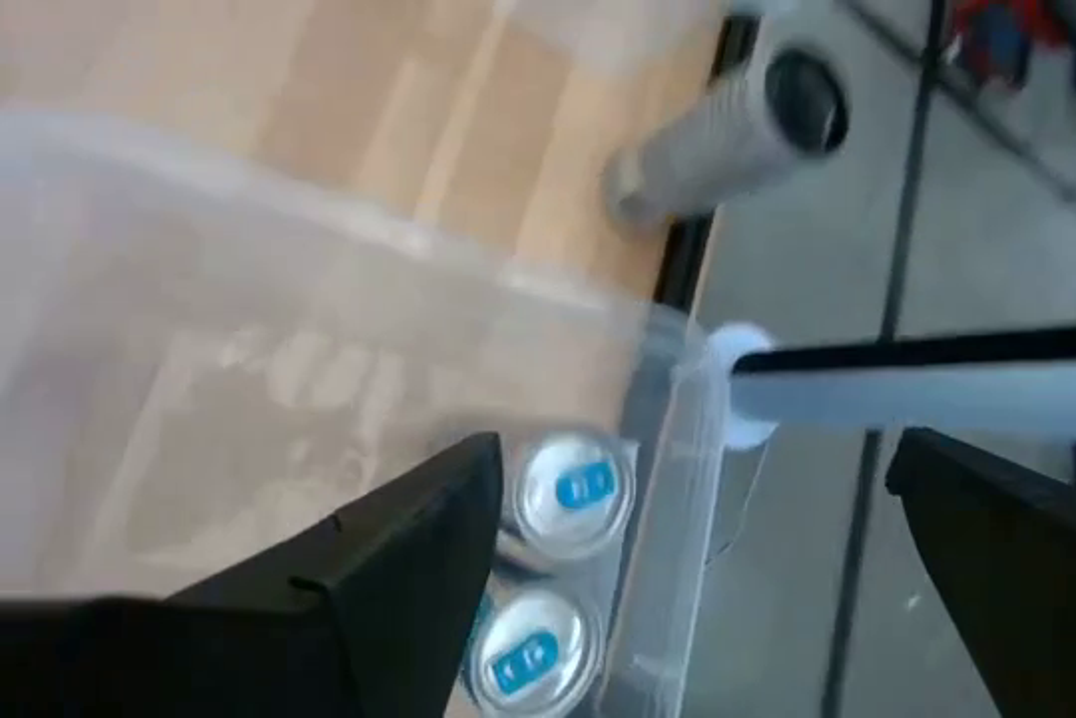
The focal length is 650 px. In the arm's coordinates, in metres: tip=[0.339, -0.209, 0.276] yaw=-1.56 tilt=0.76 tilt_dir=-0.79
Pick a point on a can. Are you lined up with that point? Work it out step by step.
Can: at (533, 655)
Going straight down, the gripper lands at: (354, 451)
Offset right in the image ≈ 0.040 m
Offset up in the image ≈ -0.072 m
Image right, in the arm's axes = (cos(yaw), sin(yaw)) = (cos(-1.56), sin(-1.56)) = (0.011, -1.000)
Image up, in the arm's axes = (-sin(yaw), cos(yaw)) = (1.000, 0.011)
Move = offset right × image right + offset up × image up = 0.040 × (0.011, -1.000) + (-0.072) × (1.000, 0.011) = (-0.072, -0.041) m
New position = tip + move = (0.339, -0.209) + (-0.072, -0.041) = (0.267, -0.250) m
Length of the move = √((-0.072)² + (-0.041)²) = 0.083 m
Lined up (within 0.02 m)? 0.083 ≥ 0.02, so no
